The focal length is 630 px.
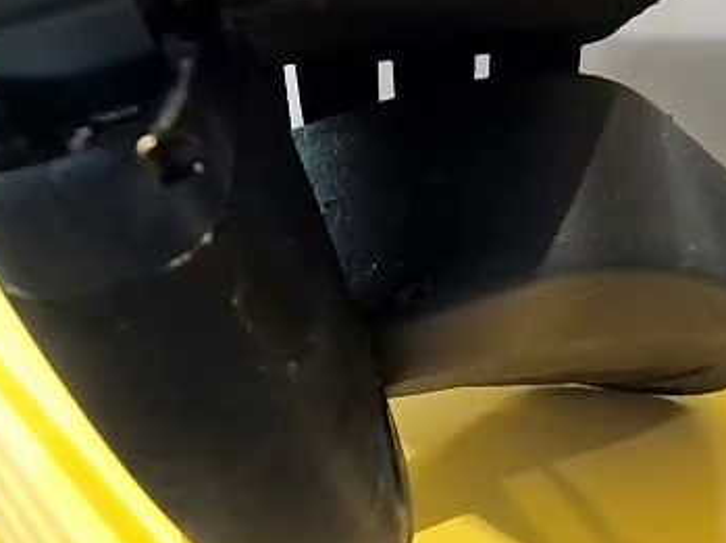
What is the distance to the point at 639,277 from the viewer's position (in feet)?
0.29

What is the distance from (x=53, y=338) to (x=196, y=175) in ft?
0.08

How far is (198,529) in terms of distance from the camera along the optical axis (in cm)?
8.0

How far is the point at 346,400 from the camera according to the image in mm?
77

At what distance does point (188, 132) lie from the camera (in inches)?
2.11

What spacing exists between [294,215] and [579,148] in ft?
0.14

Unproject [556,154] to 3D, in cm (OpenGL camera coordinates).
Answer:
(2.7, 1.6, -8.7)

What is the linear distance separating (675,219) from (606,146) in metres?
0.02

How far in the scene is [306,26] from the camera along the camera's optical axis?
65 millimetres

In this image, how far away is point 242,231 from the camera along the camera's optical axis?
2.39 inches

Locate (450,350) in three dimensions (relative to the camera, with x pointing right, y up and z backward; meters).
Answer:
(0.012, -0.011, -0.086)

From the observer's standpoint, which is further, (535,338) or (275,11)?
(535,338)

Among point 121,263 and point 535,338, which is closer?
point 121,263

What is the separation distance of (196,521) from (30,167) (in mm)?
48

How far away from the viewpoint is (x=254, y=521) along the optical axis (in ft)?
0.26

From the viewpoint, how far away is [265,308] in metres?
0.07

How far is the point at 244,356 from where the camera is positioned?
2.62 inches

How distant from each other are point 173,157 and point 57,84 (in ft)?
0.04

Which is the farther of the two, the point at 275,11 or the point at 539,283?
the point at 539,283

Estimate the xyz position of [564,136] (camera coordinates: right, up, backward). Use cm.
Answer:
(2.8, 1.9, -8.8)

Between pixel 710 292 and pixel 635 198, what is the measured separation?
0.03 m
